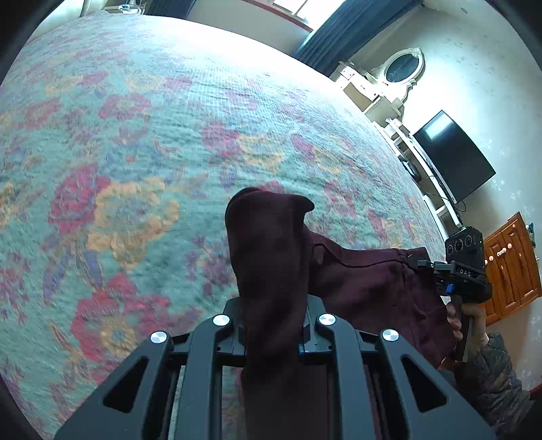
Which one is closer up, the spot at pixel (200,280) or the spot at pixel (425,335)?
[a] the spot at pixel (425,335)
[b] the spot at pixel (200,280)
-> [b] the spot at pixel (200,280)
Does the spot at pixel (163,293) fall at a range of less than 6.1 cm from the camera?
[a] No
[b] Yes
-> [a] No
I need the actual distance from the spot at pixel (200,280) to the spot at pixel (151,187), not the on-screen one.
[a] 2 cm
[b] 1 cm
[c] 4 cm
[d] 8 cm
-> [d] 8 cm
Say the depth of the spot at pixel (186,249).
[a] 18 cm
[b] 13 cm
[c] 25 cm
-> [b] 13 cm
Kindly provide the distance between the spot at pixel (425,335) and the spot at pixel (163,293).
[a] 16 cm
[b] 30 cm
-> [b] 30 cm
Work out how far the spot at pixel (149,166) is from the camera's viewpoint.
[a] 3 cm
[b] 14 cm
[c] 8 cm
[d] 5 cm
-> [b] 14 cm
